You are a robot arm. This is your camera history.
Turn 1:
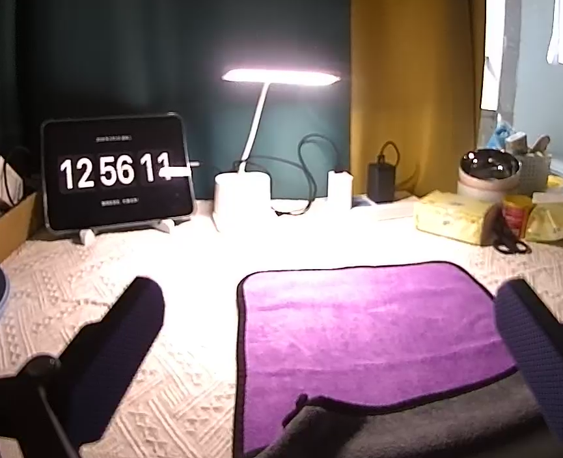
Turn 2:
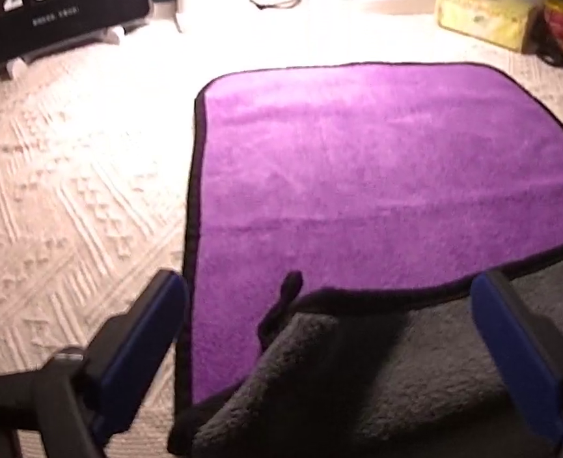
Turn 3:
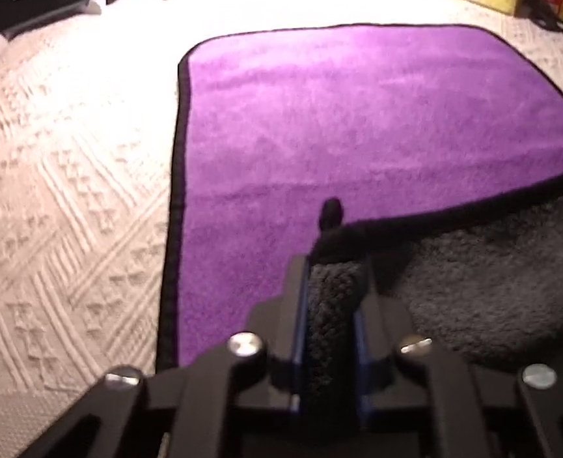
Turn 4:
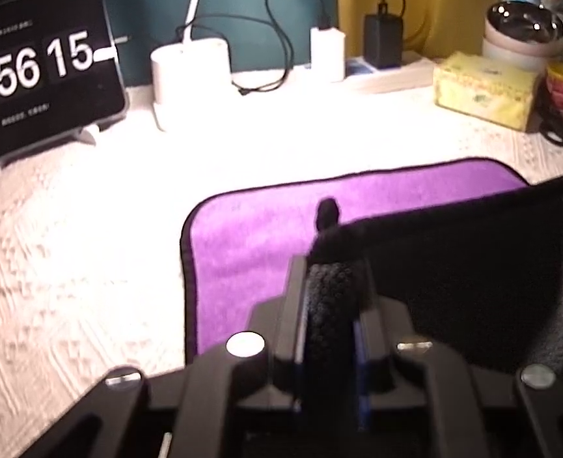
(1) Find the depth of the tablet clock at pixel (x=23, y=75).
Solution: 361 mm
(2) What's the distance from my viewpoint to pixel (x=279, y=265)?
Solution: 272 mm
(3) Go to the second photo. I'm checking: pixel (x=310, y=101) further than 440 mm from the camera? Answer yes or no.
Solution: No
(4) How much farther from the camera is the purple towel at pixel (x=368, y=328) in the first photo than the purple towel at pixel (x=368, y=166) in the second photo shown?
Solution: 159 mm
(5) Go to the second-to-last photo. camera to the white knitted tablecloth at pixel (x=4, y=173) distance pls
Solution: 218 mm
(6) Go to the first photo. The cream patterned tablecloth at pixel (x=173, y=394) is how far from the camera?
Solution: 316 mm
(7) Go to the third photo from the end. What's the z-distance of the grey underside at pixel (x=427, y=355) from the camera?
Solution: 146 mm
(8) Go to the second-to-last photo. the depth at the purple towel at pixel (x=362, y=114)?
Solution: 240 mm
